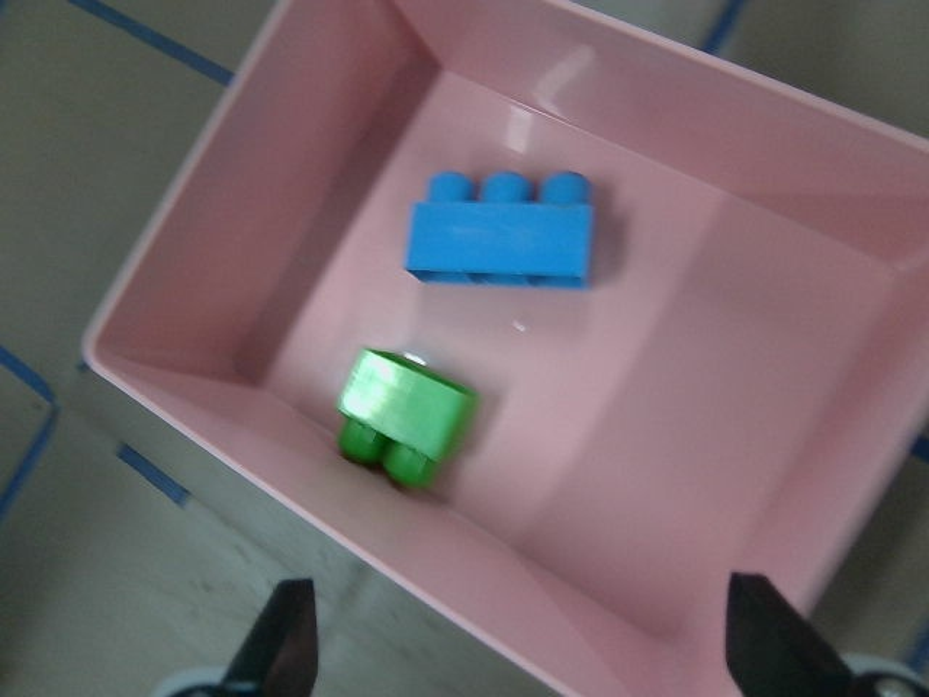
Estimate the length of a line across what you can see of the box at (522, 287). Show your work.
Actual size ≈ 32.3 cm
Edge pixels: (218, 109), (877, 495)
Apparent size = √((877 - 218)² + (495 - 109)²) = 764 px
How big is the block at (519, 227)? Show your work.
Actual size ≈ 9.5 cm
Edge pixels: (411, 223), (591, 230)
Apparent size = √((591 - 411)² + (230 - 223)²) = 180 px
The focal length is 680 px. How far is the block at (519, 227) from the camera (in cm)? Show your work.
Distance from the camera = focal length · actual size / apparent size = 680 · 9.5 / 180 = 35.9 cm
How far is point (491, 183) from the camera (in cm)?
35.7
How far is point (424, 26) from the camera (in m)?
0.361
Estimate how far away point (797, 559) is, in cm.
26.0
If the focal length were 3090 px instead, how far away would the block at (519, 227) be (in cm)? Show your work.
Distance from the camera = focal length · actual size / apparent size = 3090 · 9.5 / 180 = 163.1 cm
